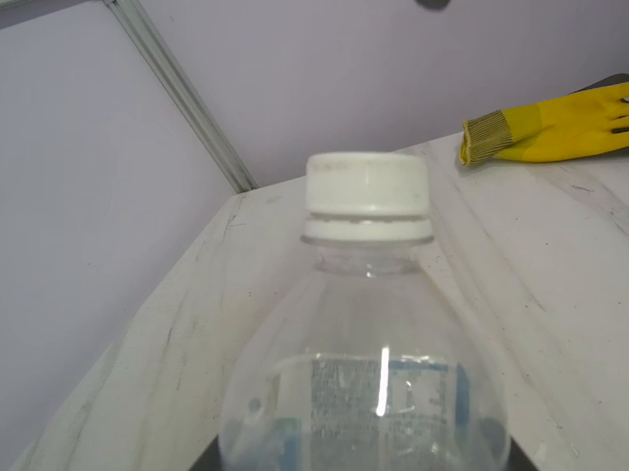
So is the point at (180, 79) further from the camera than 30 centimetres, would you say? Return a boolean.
true
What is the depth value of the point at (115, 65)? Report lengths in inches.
26 inches
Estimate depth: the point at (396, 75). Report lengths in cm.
57 centimetres
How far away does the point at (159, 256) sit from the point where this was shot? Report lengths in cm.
66 centimetres
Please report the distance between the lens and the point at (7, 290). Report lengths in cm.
51 centimetres
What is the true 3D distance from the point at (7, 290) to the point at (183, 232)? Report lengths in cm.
25 centimetres
